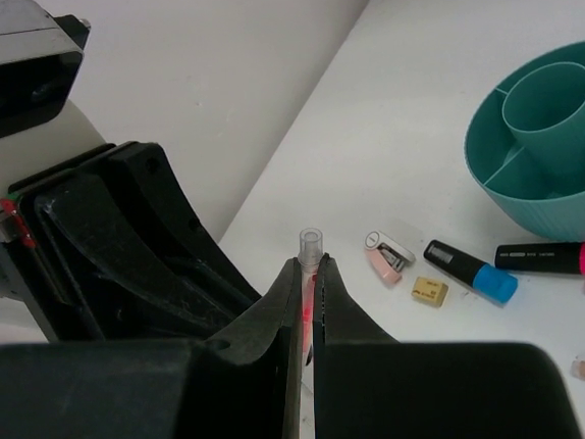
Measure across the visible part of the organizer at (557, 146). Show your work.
Actual size: about 15.7 cm
Opposite edges: (558, 49), (558, 239)
Size in pixels = 239 - 49 = 190 px
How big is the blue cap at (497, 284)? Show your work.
Actual size: about 3.5 cm
Opposite edges: (476, 274), (513, 293)
Size in pixels = sqrt((513 - 476)^2 + (293 - 274)^2) = 42 px
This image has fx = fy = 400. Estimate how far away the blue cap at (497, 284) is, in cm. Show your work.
Depth = focal length * actual size / size in pixels = 400 * 3.5 / 42 = 33.3 cm
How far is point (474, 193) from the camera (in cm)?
44.0
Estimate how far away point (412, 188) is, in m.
0.509
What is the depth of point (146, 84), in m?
0.715
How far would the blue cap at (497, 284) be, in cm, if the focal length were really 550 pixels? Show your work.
Depth = focal length * actual size / size in pixels = 550 * 3.5 / 42 = 45.8 cm
